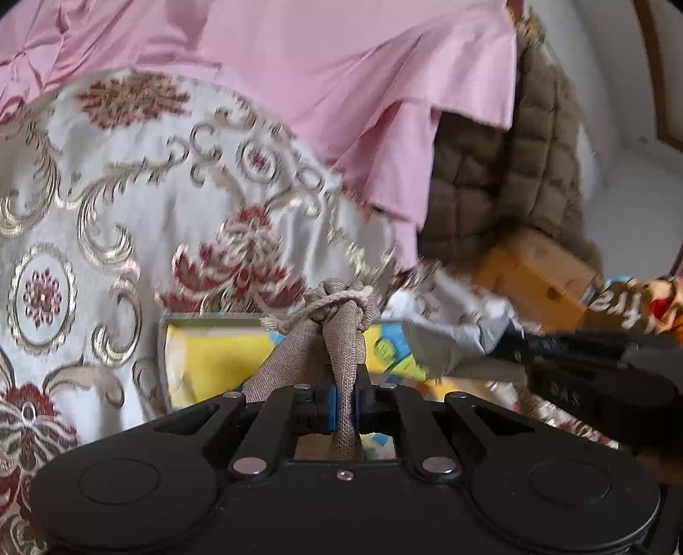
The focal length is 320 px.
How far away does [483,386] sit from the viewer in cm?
36.7

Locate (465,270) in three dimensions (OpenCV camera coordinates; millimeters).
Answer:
(262, -17, 652)

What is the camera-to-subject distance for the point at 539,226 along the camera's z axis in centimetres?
51.0

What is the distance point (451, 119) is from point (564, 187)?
0.273 meters

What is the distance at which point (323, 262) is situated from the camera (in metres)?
0.384

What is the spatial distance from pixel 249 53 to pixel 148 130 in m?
0.441

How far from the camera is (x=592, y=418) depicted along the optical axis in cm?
9.7

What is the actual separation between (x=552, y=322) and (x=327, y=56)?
2.567 feet

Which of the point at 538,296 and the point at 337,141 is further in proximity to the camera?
the point at 337,141

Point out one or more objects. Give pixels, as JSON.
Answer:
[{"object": "white wall", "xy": [621, 126]}]

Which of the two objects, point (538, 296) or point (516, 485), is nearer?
point (516, 485)

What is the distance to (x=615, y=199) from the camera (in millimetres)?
2053

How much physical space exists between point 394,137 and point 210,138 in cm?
35.0

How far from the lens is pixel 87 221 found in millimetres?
206

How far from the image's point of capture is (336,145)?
2.391ft

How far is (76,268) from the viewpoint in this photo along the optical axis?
191 millimetres

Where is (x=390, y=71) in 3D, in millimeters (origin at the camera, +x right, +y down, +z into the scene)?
(118, -510, 674)

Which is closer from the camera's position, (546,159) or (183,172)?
(183,172)
